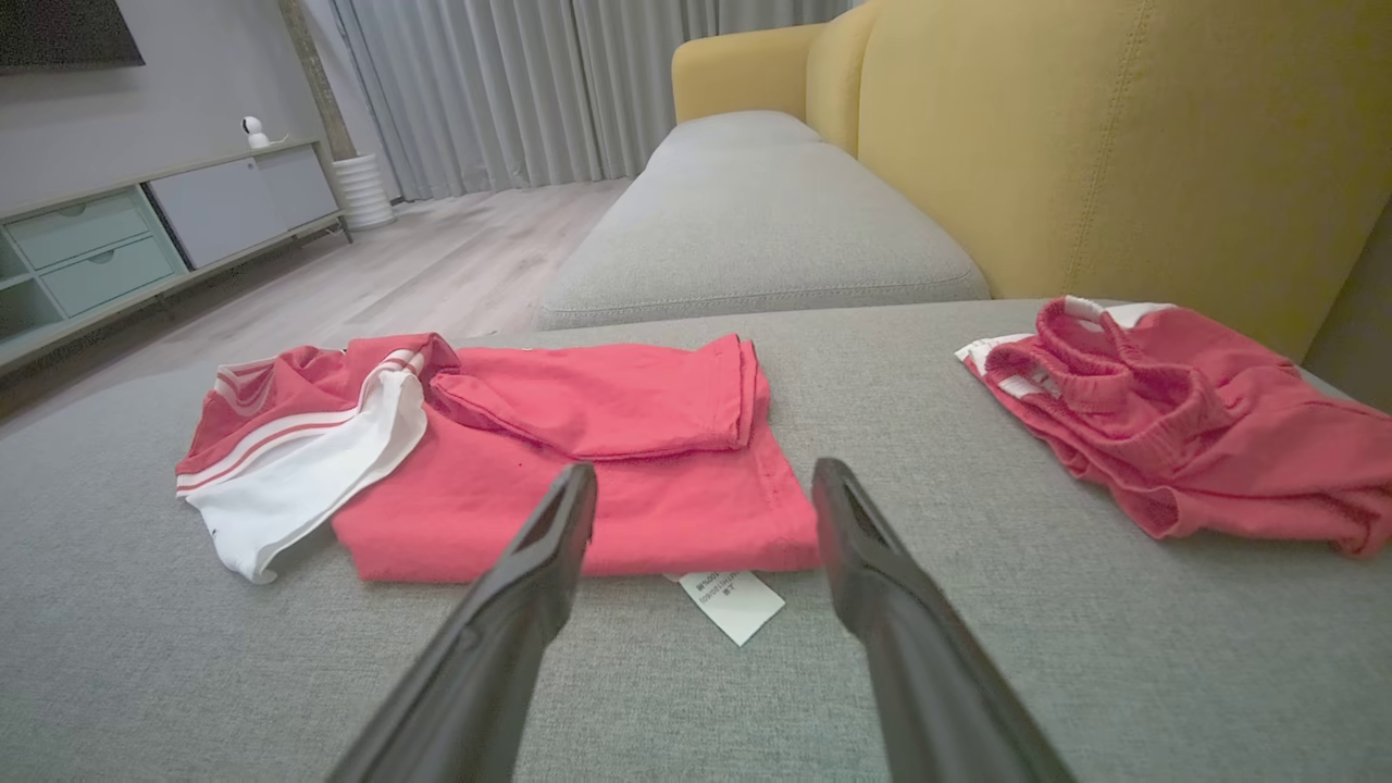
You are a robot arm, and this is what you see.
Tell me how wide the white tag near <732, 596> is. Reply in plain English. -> It's about 28 mm across.
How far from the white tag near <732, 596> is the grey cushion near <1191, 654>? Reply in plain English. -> That's roughly 157 mm.
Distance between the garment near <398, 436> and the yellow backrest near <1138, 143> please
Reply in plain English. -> They're about 614 mm apart.
